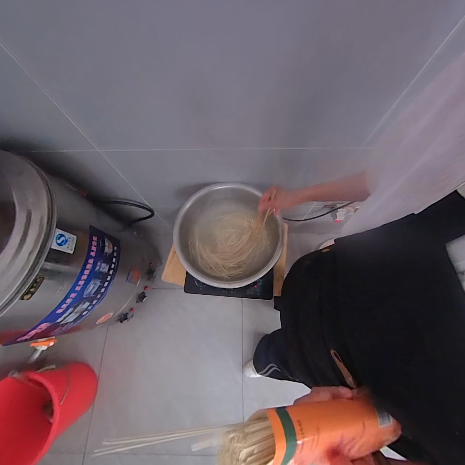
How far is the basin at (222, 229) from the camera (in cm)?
79.4
